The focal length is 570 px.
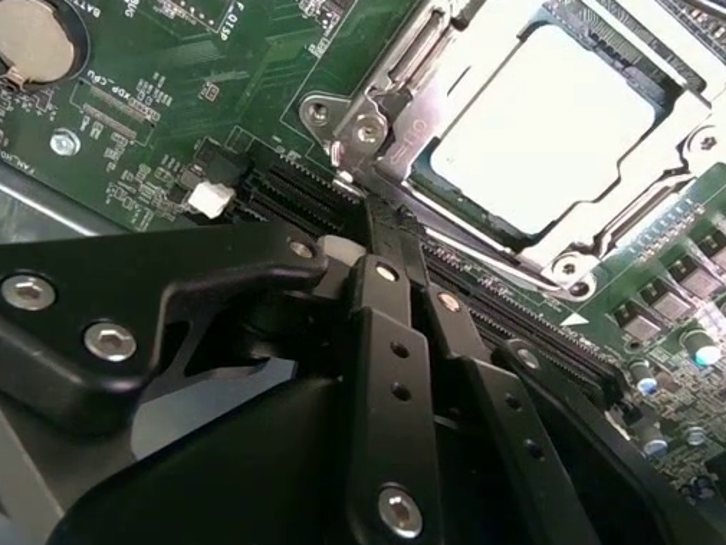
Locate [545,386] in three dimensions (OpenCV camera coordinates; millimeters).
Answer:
(35, 22, 112)

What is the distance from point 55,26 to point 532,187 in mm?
122

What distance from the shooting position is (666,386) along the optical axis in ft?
0.65

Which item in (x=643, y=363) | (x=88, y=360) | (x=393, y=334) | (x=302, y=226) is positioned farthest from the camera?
(x=643, y=363)

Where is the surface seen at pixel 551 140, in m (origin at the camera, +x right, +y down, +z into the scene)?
(0.046, -0.032, 0.140)

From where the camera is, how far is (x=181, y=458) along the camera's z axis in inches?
2.52

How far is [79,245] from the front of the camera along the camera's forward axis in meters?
0.08

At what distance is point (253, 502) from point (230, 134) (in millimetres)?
107

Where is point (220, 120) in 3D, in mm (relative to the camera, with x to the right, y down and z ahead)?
(-37, -40, 146)

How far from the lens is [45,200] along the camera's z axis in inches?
6.15

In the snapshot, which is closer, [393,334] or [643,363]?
[393,334]

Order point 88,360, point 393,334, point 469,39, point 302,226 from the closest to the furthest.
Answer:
point 88,360 → point 393,334 → point 469,39 → point 302,226

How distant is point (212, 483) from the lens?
63 millimetres

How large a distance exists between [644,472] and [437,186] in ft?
0.28

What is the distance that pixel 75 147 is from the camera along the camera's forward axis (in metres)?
0.15

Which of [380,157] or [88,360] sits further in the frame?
[380,157]

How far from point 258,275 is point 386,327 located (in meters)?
0.02

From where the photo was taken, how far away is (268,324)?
107 mm

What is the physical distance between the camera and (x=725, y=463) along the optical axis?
0.21 meters

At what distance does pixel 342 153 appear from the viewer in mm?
146

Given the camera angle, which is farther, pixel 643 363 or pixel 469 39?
pixel 643 363

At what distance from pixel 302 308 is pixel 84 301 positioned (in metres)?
0.04

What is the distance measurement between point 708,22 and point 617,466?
101 mm
